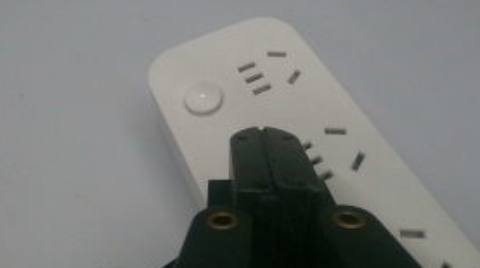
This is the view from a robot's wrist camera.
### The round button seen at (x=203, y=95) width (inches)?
0.6 inches

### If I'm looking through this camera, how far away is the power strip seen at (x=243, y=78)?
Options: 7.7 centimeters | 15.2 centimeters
15.2 centimeters

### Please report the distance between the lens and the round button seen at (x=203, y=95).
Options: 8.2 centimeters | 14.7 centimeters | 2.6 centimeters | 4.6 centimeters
14.7 centimeters

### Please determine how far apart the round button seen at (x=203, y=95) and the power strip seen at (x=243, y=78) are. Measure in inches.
0.7 inches

